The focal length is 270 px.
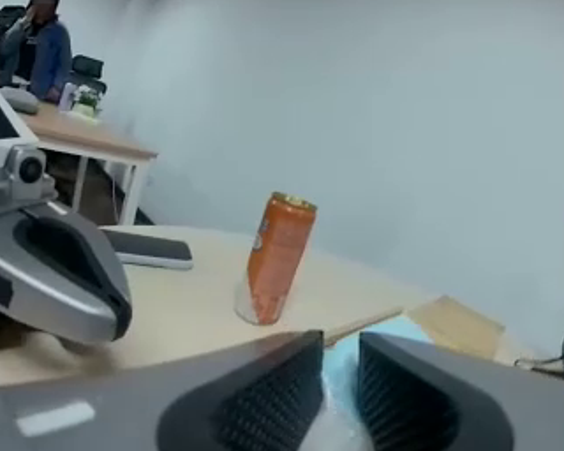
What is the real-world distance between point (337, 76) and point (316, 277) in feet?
3.761

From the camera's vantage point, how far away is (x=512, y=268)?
30.71 inches

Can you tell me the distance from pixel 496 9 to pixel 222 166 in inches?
69.17

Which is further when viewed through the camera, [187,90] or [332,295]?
[187,90]

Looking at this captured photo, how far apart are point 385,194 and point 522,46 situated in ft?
2.989

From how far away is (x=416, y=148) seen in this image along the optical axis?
3.293 feet

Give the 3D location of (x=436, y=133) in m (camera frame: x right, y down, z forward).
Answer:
(0.636, -0.389, 0.947)

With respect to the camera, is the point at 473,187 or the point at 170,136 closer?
the point at 473,187

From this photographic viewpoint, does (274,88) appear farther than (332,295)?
Yes

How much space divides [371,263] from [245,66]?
1494 mm

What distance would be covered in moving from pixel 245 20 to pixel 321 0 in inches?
25.71

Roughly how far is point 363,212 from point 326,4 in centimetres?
126.2

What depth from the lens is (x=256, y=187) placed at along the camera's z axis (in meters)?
1.556

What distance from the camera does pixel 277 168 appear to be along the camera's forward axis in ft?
4.791

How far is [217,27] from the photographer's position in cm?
187.0

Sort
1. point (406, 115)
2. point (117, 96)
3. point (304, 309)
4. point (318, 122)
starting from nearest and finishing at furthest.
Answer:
point (304, 309)
point (406, 115)
point (318, 122)
point (117, 96)

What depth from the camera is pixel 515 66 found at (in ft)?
2.332

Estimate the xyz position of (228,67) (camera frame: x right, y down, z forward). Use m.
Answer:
(-0.422, -1.114, 1.748)

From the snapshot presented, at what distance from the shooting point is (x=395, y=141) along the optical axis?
105.9cm

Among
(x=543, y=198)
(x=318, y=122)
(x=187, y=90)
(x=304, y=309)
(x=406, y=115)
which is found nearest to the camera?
(x=304, y=309)

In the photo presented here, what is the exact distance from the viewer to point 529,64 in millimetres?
672

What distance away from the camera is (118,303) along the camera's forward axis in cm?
14.8

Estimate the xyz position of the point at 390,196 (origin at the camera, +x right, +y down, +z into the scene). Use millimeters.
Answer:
(468, -125, 1084)
